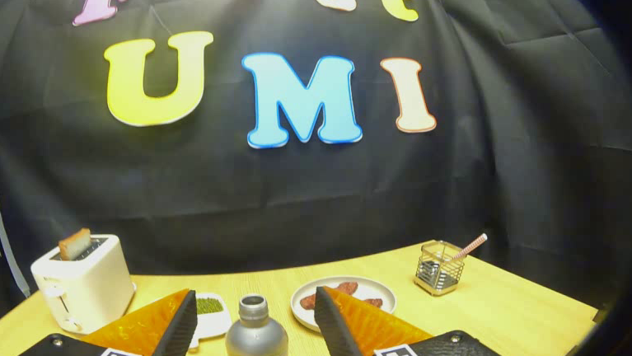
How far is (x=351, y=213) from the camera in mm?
730

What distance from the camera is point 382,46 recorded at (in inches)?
29.40

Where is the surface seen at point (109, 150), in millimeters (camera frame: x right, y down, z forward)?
(-489, -83, 507)

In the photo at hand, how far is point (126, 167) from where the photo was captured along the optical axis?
0.526 metres

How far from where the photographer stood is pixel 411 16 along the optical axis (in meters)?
0.792

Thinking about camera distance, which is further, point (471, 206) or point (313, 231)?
point (471, 206)

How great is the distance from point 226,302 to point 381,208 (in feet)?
1.670

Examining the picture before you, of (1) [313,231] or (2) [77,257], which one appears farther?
(1) [313,231]

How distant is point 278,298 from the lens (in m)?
0.461

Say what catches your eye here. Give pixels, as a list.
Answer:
- wooden tabletop (503, 307)

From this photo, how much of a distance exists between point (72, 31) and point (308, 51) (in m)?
0.720

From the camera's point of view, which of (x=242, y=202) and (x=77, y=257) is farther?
(x=242, y=202)

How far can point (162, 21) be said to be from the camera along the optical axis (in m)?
0.530

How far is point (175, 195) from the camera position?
573 millimetres

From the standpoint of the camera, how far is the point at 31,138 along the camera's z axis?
41.1 centimetres

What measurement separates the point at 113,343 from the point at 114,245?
428 mm

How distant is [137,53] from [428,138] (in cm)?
88.5

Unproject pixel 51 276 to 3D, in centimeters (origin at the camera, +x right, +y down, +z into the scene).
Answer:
(-33.9, 15.3, 20.2)
